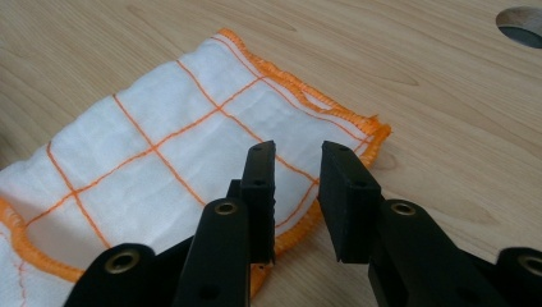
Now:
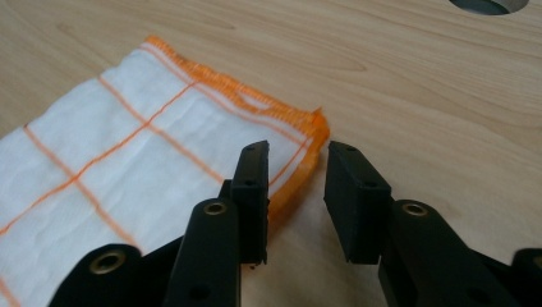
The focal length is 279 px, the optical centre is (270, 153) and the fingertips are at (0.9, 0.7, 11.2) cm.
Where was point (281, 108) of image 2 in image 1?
[342, 110]
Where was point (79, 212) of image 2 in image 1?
[161, 177]
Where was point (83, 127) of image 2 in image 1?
[164, 103]
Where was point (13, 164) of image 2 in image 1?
[105, 127]
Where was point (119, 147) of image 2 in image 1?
[194, 126]
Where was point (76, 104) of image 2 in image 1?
[159, 82]
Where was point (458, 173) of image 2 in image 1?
[498, 187]
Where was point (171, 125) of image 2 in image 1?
[243, 113]
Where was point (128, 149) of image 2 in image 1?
[202, 128]
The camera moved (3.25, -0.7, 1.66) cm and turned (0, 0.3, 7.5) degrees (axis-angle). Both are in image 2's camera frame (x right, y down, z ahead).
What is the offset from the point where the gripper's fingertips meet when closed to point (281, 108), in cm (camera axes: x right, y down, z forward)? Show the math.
Match in image 1: (342, 110)
Lens distortion: small
Corrected for the turn = (342, 110) rotated by (0, -0.3, -7.5) degrees = (334, 101)
Disparity in x = 334 - 281 = 53 px
Pixels from centre = 334 - 270 = 64 px
Depth = (focal length · move right - pixels from centre · move ahead) / disparity = (279 · 3.25 - 64 · 1.66) / 53 = (906.75 - 106.24) / 53 = 800.51 / 53 = 15.1 cm
Right of the camera = (x - centre x) · depth / focal length = (281 - 270) · 15.1 / 279 = 0.6 cm
Down from the camera = (y - centre y) · depth / focal length = (108 - 153) · 15.1 / 279 = -2.4 cm
From the fingertips = (right, down, depth) - fingertips = (0.6, -2.4, 15.1) - (0.9, 0.7, 11.2) = (-0.3, -3.1, 3.9) cm
Between the fingers? no
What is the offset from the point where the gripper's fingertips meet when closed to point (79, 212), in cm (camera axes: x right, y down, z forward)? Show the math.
Match in image 1: (161, 177)
Lens distortion: small
Corrected for the turn = (161, 177) rotated by (0, -0.3, -7.5) degrees = (163, 191)
Disparity in x = 163 - 79 = 84 px
Pixels from centre = 163 - 270 = -107 px
Depth = (focal length · move right - pixels from centre · move ahead) / disparity = (279 · 3.25 - (-107) · 1.66) / 84 = (906.75 - (-177.62)) / 84 = 1084.37 / 84 = 12.9 cm
Right of the camera = (x - centre x) · depth / focal length = (79 - 270) · 12.9 / 279 = -8.8 cm
Down from the camera = (y - centre y) · depth / focal length = (212 - 153) · 12.9 / 279 = 2.7 cm
From the fingertips = (right, down, depth) - fingertips = (-8.8, 2.7, 12.9) - (0.9, 0.7, 11.2) = (-9.7, 2.0, 1.7) cm
Between the fingers? no
